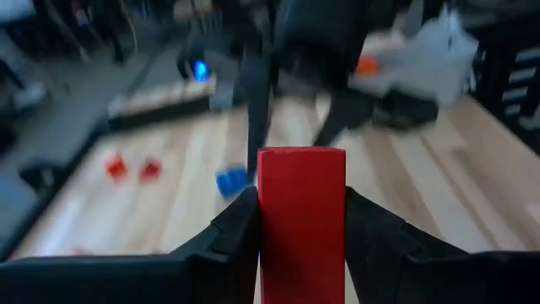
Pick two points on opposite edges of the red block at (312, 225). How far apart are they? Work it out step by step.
True size ≈ 2.7 cm
Opposite edges: (262, 225), (344, 225)
Size in the image = 344 - 262 = 82 px
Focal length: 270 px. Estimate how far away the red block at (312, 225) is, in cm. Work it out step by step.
Depth = focal length * true size / size in the image = 270 * 2.7 / 82 = 8.9 cm
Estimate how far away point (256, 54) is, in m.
0.199
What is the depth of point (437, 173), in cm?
33.4
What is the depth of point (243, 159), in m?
0.447
